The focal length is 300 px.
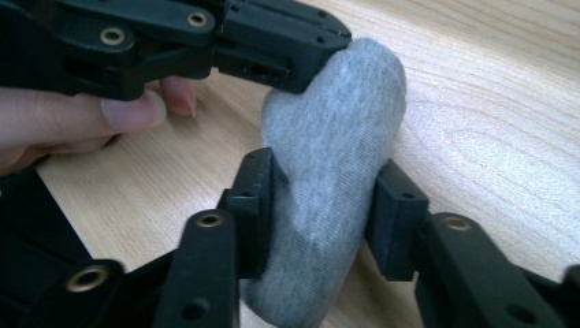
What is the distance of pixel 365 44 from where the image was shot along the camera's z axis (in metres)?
0.08

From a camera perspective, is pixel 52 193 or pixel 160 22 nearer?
pixel 160 22

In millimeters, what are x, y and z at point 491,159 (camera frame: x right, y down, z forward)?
(71, -2, 103)

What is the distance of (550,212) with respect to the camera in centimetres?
9.4

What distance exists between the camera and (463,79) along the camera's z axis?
115 mm

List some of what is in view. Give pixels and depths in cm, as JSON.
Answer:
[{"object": "grey sock", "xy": [335, 157], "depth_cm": 7.7}]

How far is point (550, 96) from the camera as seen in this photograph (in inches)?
4.09

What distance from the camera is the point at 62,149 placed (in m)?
0.15

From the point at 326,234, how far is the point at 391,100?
4.0 cm

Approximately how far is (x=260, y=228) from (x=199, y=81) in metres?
0.11

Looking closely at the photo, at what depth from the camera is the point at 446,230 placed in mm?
64

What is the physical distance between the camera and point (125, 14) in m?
0.08

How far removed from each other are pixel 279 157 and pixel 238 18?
0.139 feet

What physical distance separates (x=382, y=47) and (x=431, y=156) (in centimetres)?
4.9

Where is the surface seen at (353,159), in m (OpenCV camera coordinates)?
(0.017, -0.001, 0.077)

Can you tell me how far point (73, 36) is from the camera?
0.07 metres

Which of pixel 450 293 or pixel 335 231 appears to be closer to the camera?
pixel 450 293
